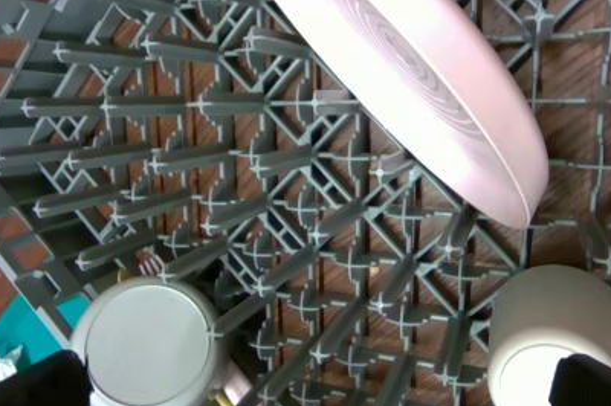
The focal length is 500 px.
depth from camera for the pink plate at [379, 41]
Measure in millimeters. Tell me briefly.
Approximately 299 mm.
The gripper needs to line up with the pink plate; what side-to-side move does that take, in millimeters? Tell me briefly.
Something like 34 mm right.
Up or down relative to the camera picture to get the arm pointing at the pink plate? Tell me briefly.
Up, in the camera frame.
